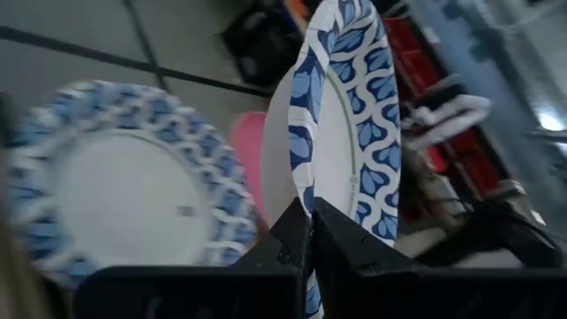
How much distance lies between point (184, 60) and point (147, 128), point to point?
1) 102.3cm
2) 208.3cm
2

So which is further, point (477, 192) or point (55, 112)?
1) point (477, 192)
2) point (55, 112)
1

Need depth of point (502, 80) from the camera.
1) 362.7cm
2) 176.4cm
1

